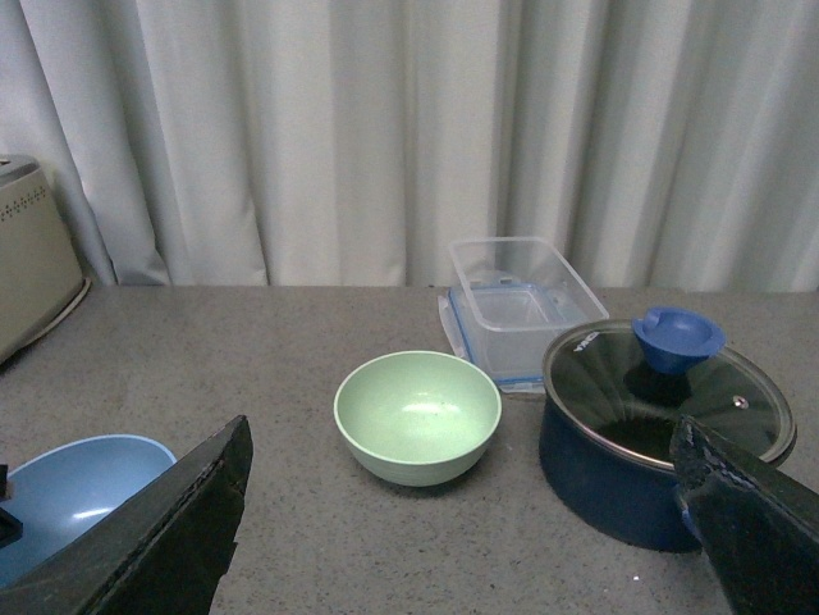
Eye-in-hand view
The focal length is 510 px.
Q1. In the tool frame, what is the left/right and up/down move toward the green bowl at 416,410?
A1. left: 0.3cm and down: 23.8cm

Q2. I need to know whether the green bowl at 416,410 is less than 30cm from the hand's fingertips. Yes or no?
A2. no

